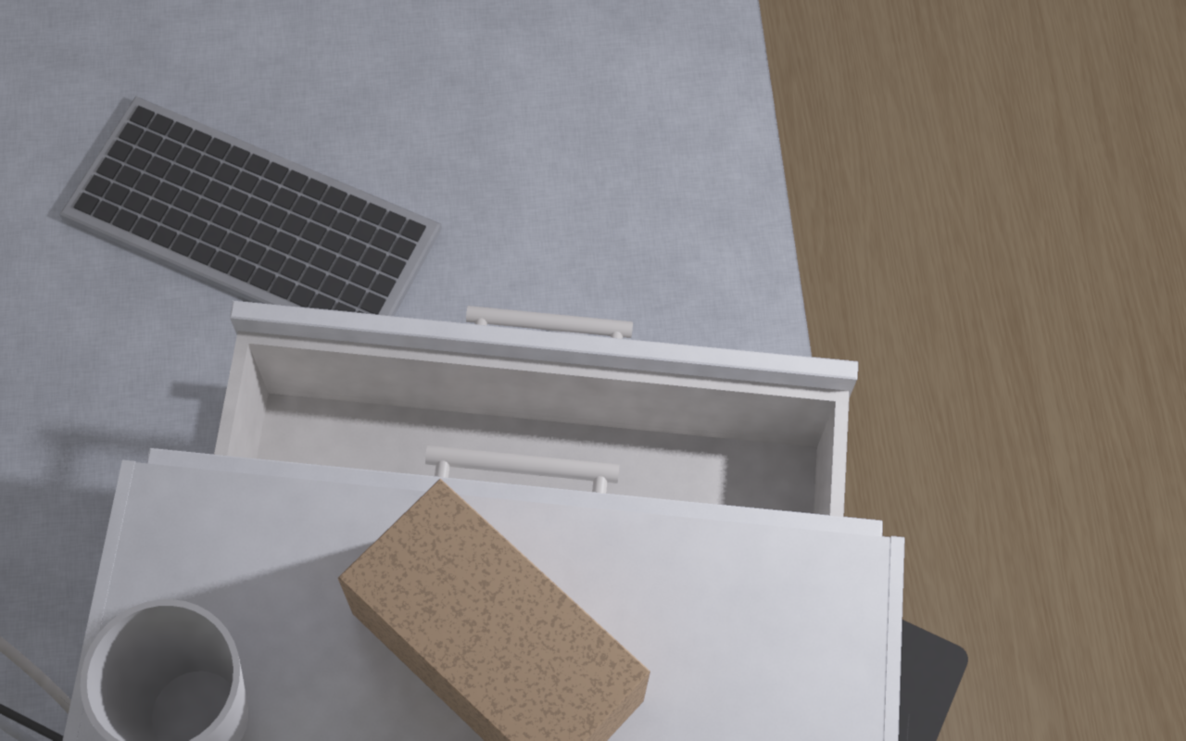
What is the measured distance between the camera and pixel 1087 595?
232.6 cm

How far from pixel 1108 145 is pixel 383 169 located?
1407 millimetres

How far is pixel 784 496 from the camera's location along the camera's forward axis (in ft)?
3.88

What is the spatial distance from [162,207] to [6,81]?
0.673 ft

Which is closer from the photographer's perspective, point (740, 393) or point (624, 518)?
point (624, 518)

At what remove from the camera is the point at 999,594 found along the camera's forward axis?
91.50 inches

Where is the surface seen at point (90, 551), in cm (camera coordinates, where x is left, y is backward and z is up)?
(40.3, -141.4, -14.5)

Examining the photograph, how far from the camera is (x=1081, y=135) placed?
102.05 inches

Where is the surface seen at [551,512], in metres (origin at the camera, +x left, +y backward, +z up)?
(0.022, -0.931, -0.075)

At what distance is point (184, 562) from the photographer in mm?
916

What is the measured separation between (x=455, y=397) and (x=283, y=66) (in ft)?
1.77

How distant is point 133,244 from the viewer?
59.21 inches

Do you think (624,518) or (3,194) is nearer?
(624,518)

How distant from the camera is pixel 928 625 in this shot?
7.565ft

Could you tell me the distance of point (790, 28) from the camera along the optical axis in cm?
265.3

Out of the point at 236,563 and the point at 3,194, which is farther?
the point at 3,194

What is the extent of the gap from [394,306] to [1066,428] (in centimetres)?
124.3
